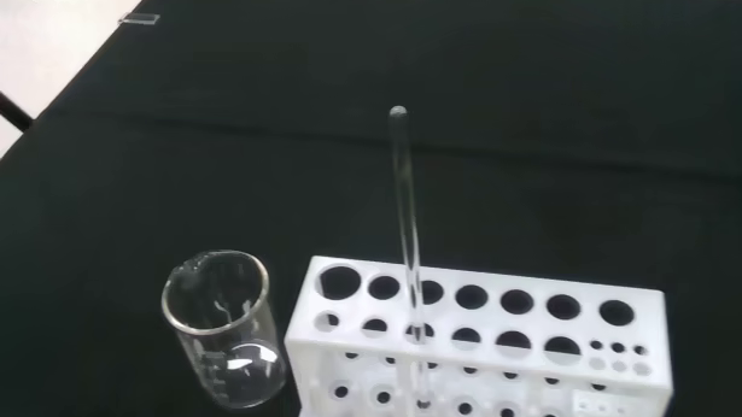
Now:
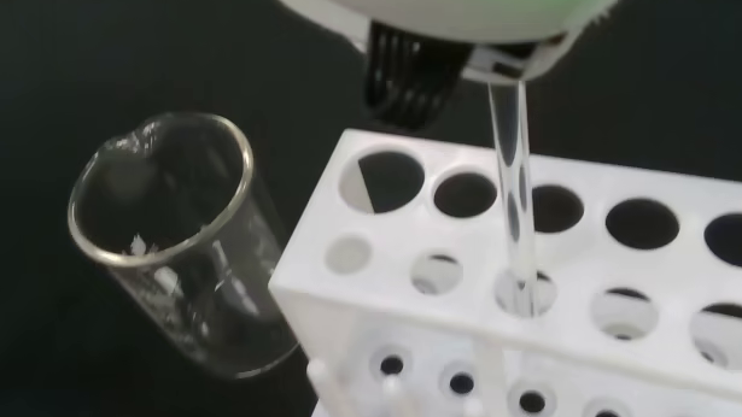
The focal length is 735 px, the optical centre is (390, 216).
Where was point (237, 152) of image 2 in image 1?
[258, 272]
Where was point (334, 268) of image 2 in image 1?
[320, 329]
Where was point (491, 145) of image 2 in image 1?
[388, 257]
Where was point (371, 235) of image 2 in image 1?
[337, 311]
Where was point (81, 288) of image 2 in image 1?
[128, 364]
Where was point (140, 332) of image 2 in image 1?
[175, 387]
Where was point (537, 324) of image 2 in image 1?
[426, 347]
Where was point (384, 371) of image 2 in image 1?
[337, 395]
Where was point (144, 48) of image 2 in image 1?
[140, 199]
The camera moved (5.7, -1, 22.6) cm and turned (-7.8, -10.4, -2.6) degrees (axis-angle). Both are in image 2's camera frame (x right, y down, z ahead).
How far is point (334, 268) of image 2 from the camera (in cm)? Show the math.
Match in image 1: (320, 329)
Lens distortion: small
With the camera's turn undone = (320, 329) rotated by (7.8, 10.4, 2.6) degrees = (451, 228)
Parallax in x = 451 - 334 = 117 px
Pixels from centre = 451 - 390 = 61 px
Depth = (focal length × move right - pixels from centre × move ahead) / parallax = (735 × 5.7 - 61 × 22.6) / 117 = (4189.5 - 1378.6) / 117 = 2810.9 / 117 = 24.0 cm
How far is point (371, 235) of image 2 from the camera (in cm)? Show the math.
Match in image 1: (337, 311)
Lens distortion: small
With the camera's turn undone = (337, 311) rotated by (7.8, 10.4, 2.6) degrees = (469, 211)
Parallax in x = 469 - 371 = 98 px
Pixels from centre = 469 - 390 = 79 px
Depth = (focal length × move right - pixels from centre × move ahead) / parallax = (735 × 5.7 - 79 × 22.6) / 98 = (4189.5 - 1785.4) / 98 = 2404.1 / 98 = 24.5 cm
